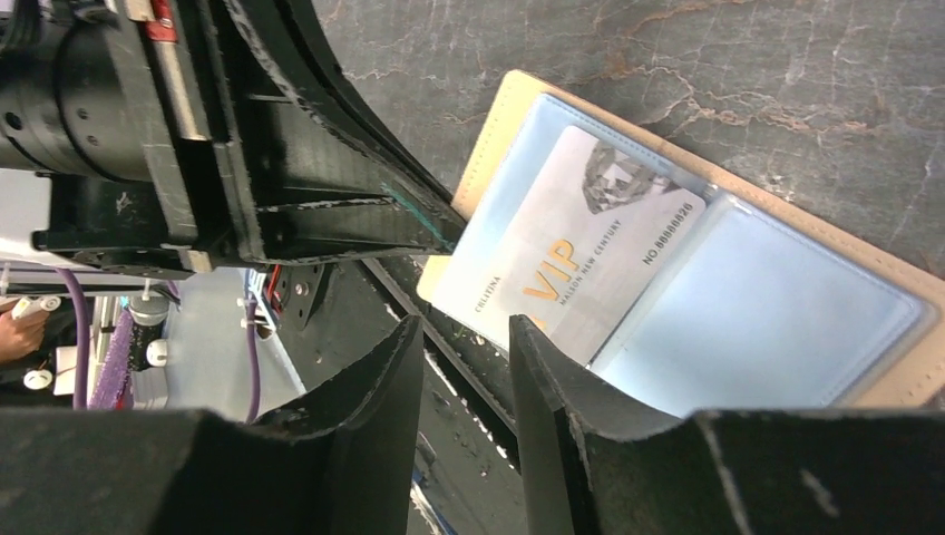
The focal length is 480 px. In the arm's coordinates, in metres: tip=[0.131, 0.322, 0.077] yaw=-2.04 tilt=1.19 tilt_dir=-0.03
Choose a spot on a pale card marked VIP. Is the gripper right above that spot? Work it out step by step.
Pale card marked VIP: at (568, 262)
Where the gripper would land: (560, 324)
Gap right in the image: about 0.008 m
Gap up in the image: about 0.022 m
Image right, in the arm's axes = (cos(yaw), sin(yaw)) = (cos(-2.04), sin(-2.04)) = (-0.452, -0.892)
Image up, in the arm's axes = (-sin(yaw), cos(yaw)) = (0.892, -0.452)
Move = gap right * image right + gap up * image up = 0.008 * (-0.452, -0.892) + 0.022 * (0.892, -0.452) = (0.016, -0.017) m
New position = tip + move = (0.131, 0.322) + (0.016, -0.017) = (0.147, 0.305) m
Length of the move = sqrt(0.016^2 + (-0.017)^2) = 0.023 m
Lined up (within 0.02 m)? 0.023 >= 0.02, so no
